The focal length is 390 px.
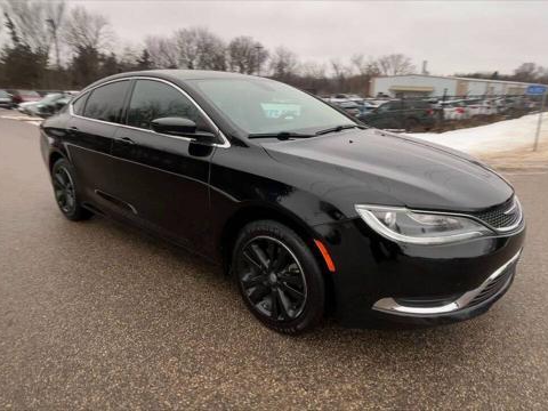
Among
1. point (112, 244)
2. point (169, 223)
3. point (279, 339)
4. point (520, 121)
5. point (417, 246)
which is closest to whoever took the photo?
point (417, 246)

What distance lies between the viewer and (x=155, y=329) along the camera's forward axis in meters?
2.49

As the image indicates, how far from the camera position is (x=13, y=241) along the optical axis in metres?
3.92

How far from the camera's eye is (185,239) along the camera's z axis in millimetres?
2868

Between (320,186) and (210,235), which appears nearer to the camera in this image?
(320,186)

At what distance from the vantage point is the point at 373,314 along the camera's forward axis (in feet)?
6.55

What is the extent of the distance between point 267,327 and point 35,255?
2.39 meters

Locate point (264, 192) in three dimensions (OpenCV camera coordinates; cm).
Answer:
(-5, -7, 224)

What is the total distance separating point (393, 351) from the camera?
89.2 inches

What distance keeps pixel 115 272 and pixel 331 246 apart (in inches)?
79.8

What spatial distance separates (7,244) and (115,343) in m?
2.23

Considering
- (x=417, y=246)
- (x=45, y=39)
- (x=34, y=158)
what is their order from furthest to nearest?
(x=45, y=39) > (x=34, y=158) > (x=417, y=246)

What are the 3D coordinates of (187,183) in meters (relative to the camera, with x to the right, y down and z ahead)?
(-0.58, -0.15, 2.68)

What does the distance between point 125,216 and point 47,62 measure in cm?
5563

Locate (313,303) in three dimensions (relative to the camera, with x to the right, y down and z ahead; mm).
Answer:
(216, 532, 2139)

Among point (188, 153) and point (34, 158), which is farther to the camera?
point (34, 158)

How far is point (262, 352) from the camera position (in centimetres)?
228

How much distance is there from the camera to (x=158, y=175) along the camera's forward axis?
289 centimetres

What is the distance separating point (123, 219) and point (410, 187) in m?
2.44

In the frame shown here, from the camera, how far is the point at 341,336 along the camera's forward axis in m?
2.39

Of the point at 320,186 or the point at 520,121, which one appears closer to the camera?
the point at 320,186

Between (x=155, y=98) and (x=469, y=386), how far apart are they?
2.82m

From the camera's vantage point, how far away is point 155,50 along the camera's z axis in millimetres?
68831
